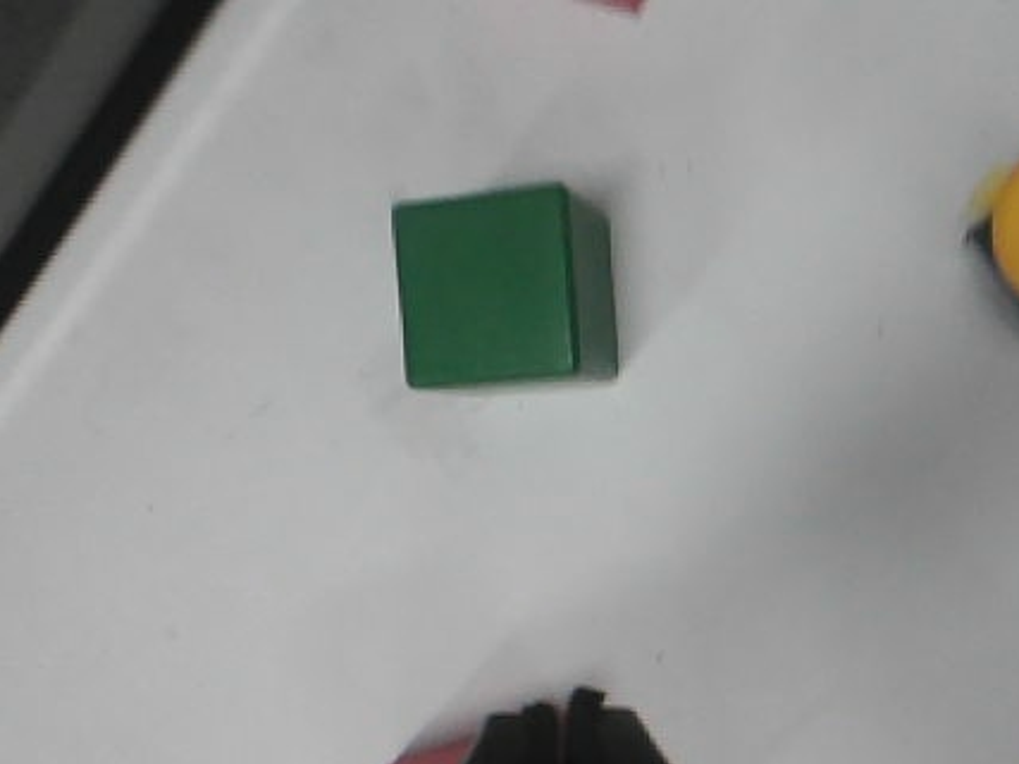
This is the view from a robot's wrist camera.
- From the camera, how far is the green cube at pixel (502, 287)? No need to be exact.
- Roughly 27 centimeters from the viewpoint.
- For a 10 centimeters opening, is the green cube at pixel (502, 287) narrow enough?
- Yes
